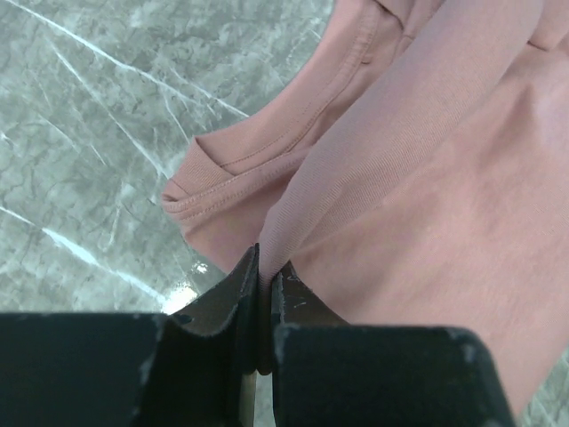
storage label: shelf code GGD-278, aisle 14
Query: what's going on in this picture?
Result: a dark two-fingered gripper is holding up part of a soft pink piece of cloth that's lying on a marble-look surface with white veins.
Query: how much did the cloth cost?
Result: can't tell from a photo
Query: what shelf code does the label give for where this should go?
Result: the shelf code on the label is GGD-278.
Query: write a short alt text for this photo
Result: a black gripper pinches a fold of pink fabric above a grey-green marbled surface.
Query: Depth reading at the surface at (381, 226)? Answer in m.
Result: ~0.171 m
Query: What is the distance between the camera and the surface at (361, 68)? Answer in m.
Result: ~0.199 m
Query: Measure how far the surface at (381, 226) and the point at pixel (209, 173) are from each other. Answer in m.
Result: ~0.091 m
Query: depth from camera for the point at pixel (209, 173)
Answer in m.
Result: ~0.181 m
